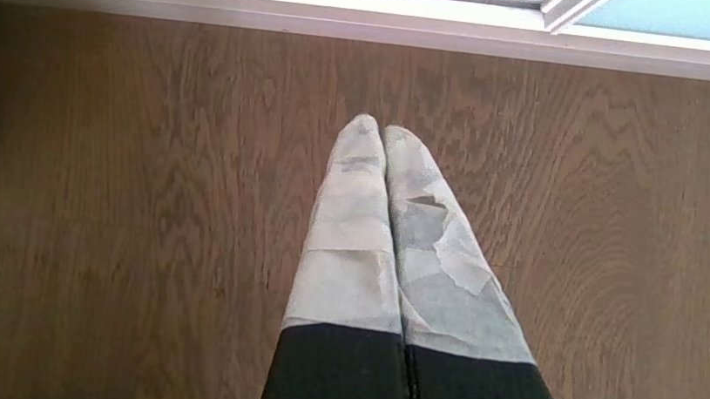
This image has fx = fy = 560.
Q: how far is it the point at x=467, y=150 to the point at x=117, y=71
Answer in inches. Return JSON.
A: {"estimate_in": 15.3}
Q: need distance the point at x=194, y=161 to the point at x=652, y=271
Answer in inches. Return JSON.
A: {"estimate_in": 20.6}
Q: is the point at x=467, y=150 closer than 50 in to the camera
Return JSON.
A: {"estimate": true}
